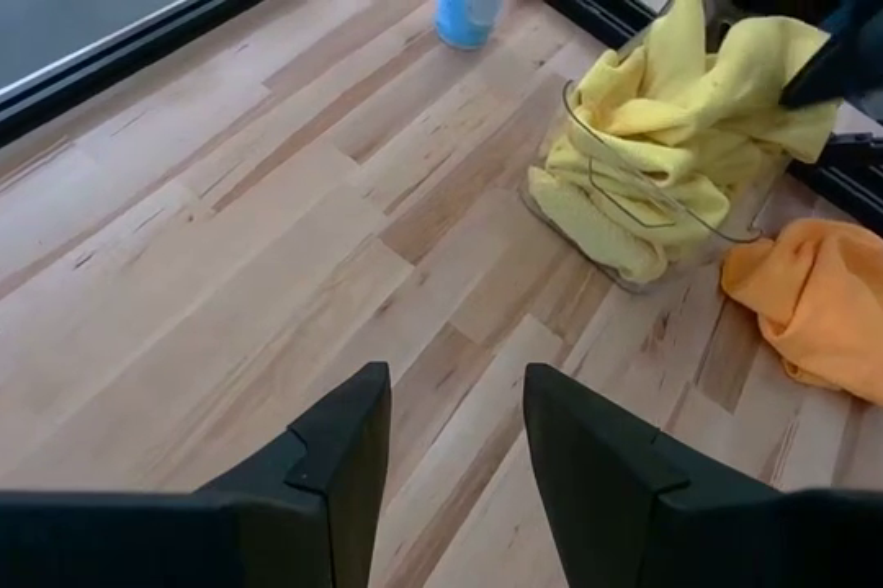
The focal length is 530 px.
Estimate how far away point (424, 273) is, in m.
0.407
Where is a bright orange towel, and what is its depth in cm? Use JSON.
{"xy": [846, 320], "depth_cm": 43.9}
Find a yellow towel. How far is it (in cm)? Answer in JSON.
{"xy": [685, 116], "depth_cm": 36.1}
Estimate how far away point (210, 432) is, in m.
0.324
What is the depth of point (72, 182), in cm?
37.2
